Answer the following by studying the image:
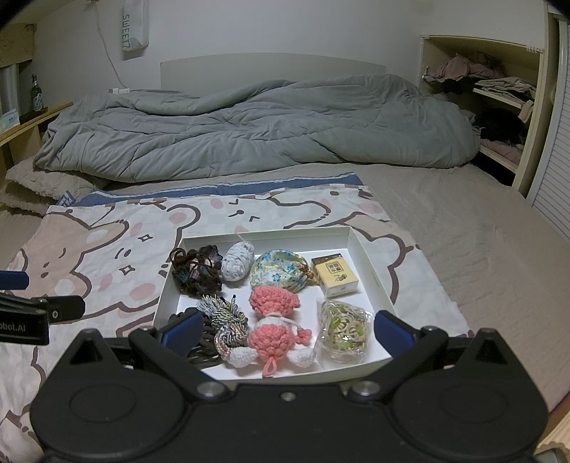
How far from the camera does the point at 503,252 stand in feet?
1.680

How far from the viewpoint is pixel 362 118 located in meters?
0.950

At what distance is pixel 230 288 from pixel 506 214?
0.843 meters

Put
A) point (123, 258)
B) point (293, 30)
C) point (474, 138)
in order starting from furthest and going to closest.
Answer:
1. point (293, 30)
2. point (474, 138)
3. point (123, 258)

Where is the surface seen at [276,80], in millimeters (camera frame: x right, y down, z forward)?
(-66, -759, 1038)

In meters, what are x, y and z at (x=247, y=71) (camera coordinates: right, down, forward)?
(-0.210, -0.842, 1.058)

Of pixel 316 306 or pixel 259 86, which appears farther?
pixel 259 86

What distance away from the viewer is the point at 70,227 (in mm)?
532

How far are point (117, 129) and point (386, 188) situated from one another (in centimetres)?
96.4

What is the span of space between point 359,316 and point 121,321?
0.363m

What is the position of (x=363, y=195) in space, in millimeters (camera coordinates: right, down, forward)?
(187, -131, 657)

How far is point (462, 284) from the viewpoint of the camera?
0.442 metres

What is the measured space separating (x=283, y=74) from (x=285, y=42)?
0.179 metres

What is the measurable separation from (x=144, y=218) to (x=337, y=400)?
64.2 centimetres

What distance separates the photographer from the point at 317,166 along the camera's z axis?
0.848 meters

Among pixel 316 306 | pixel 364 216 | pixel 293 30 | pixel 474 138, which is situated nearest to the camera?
pixel 316 306

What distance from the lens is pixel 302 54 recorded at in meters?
1.057

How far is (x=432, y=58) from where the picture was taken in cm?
107.5

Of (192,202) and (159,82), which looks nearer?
(192,202)

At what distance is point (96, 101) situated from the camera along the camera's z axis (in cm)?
76.8

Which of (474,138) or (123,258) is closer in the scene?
(123,258)

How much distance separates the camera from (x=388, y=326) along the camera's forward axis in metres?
0.109

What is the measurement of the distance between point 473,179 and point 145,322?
3.679ft
